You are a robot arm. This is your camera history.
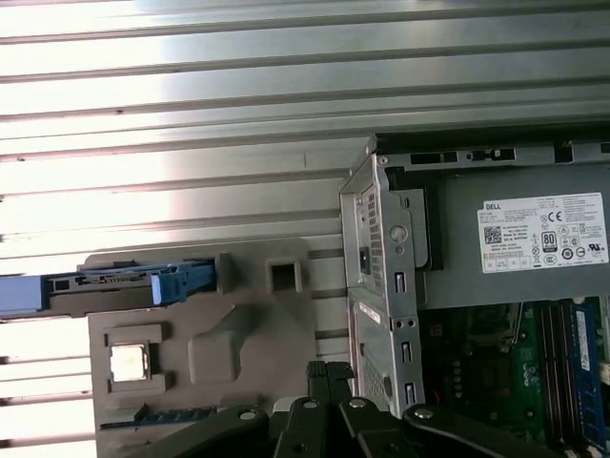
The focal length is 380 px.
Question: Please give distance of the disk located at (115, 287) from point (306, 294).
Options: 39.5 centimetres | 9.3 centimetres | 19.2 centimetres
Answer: 19.2 centimetres

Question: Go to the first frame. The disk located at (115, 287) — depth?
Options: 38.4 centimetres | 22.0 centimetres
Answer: 22.0 centimetres

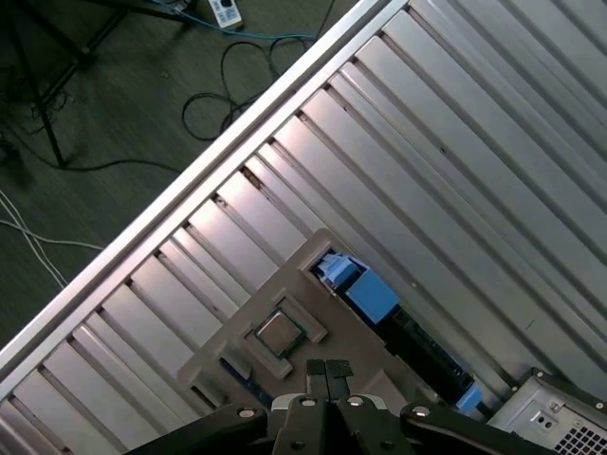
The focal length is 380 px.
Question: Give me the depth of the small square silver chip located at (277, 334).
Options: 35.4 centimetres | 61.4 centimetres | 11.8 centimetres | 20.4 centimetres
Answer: 35.4 centimetres

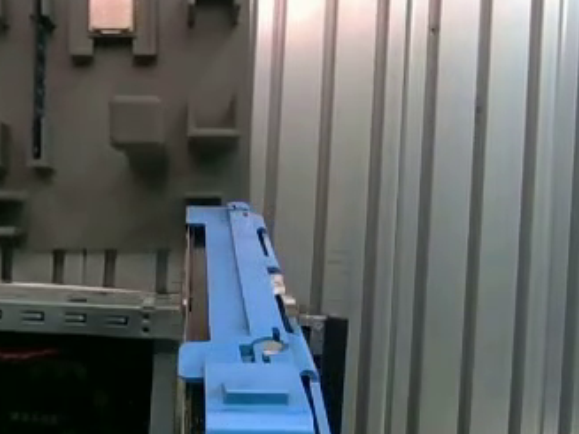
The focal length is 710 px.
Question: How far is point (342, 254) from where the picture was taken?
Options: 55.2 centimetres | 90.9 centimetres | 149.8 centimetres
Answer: 55.2 centimetres

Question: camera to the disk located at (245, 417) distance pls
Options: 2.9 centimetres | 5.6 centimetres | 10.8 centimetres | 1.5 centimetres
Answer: 10.8 centimetres

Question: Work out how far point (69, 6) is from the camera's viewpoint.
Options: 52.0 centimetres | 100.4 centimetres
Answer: 52.0 centimetres

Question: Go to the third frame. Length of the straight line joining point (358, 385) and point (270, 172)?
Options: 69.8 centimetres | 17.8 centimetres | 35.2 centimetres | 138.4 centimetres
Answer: 17.8 centimetres

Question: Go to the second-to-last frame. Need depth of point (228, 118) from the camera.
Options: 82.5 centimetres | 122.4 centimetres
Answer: 122.4 centimetres

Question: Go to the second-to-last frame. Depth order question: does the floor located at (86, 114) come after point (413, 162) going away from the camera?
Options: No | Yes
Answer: Yes

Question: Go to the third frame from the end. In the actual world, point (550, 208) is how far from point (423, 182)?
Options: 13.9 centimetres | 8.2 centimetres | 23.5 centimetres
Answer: 8.2 centimetres

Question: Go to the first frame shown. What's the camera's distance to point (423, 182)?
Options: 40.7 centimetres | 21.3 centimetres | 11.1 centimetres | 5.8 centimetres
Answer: 21.3 centimetres

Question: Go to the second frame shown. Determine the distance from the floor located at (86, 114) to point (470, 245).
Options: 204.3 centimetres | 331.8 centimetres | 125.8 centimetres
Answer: 125.8 centimetres

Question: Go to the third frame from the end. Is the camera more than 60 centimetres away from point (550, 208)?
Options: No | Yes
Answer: No

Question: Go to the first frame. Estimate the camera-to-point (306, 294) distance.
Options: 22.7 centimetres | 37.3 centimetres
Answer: 37.3 centimetres

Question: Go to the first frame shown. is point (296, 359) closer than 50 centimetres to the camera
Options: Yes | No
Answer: Yes

